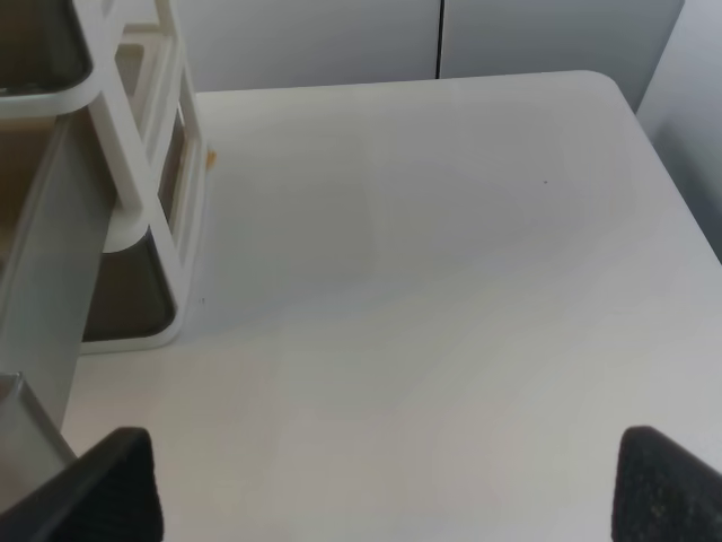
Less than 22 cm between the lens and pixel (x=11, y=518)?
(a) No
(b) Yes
b
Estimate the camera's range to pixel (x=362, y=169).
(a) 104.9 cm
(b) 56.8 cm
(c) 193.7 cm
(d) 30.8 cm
b
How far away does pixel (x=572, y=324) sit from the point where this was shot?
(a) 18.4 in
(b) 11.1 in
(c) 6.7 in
a
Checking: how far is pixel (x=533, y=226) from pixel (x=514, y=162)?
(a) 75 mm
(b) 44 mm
a
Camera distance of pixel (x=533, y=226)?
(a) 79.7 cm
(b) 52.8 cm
b
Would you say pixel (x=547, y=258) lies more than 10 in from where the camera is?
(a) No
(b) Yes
b
